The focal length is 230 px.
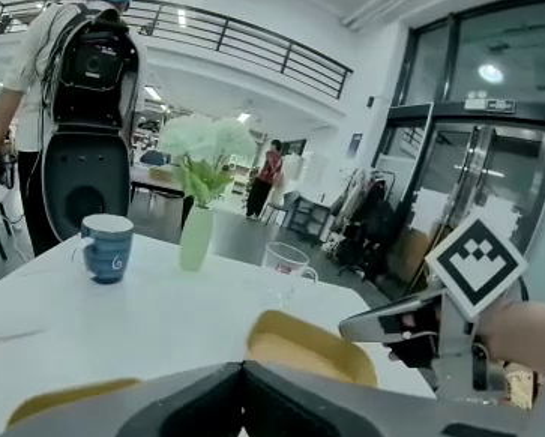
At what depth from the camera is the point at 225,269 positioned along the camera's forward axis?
18.14 inches

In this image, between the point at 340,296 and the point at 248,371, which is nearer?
the point at 248,371

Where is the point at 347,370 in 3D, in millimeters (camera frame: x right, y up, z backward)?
(113, -209, -272)

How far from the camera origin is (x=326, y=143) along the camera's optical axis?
14.879 ft

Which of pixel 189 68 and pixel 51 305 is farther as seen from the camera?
pixel 189 68

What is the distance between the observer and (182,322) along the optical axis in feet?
0.869

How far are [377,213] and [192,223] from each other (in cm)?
283.6

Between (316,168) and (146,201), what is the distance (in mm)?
3124

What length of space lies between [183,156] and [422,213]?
311.1 centimetres

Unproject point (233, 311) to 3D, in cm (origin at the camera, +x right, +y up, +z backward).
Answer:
(-6.0, -14.6, -33.0)

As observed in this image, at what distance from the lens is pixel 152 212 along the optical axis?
2.814 metres

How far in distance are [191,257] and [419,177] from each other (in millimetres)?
3312

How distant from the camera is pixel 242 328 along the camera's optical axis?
0.984 ft

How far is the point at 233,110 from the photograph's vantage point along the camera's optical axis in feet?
15.261

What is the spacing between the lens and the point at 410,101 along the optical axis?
10.770 feet

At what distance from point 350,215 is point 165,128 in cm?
305.7

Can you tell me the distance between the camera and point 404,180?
9.893 feet

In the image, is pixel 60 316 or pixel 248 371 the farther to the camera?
pixel 60 316

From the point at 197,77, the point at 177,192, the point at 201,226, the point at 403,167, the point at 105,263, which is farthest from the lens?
the point at 197,77

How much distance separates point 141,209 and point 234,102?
2889mm

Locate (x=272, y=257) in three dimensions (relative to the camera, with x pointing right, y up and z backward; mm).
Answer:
(1, -64, -370)

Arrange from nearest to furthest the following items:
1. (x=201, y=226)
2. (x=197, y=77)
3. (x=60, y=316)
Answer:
(x=60, y=316), (x=201, y=226), (x=197, y=77)

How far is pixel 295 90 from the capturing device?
3915 mm
